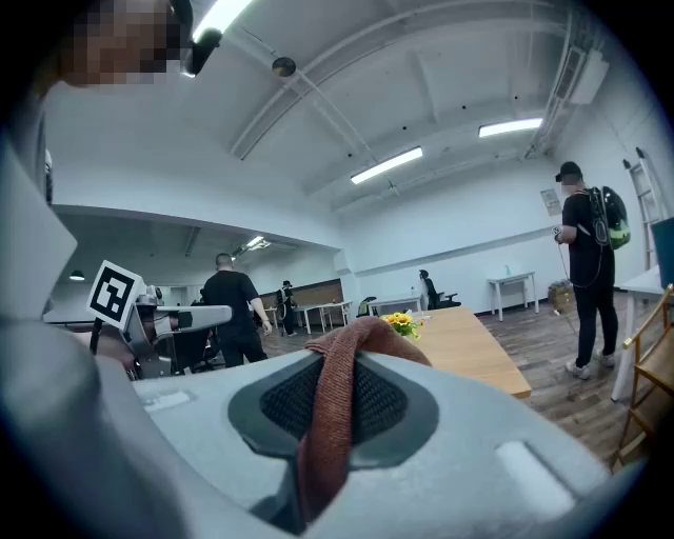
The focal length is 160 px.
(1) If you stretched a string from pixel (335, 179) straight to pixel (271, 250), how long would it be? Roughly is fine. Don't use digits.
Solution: four hundred twenty-four centimetres
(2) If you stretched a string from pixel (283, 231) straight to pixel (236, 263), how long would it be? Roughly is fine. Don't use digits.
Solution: five hundred seventy-three centimetres
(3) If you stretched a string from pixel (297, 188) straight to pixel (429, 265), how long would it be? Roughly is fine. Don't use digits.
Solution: three hundred thirty centimetres
